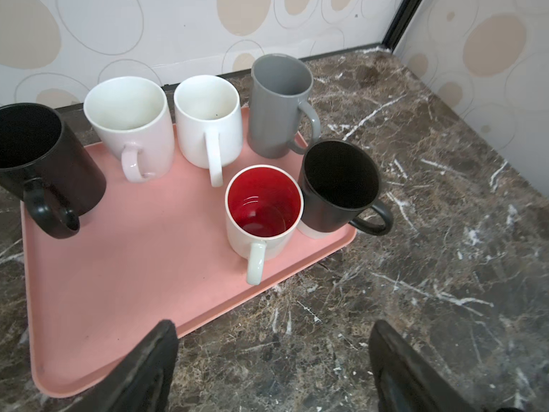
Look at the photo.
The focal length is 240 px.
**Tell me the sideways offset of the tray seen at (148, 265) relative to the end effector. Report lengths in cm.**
14.3 cm to the left

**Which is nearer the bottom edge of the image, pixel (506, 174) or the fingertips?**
the fingertips

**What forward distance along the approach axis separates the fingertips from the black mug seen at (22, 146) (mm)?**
198 mm

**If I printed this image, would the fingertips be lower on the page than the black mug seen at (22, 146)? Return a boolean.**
true

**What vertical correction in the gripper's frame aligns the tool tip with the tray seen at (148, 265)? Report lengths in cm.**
10.5 cm down

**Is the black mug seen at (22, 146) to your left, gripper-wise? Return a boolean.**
true

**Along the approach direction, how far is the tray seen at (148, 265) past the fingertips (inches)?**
6.2 in

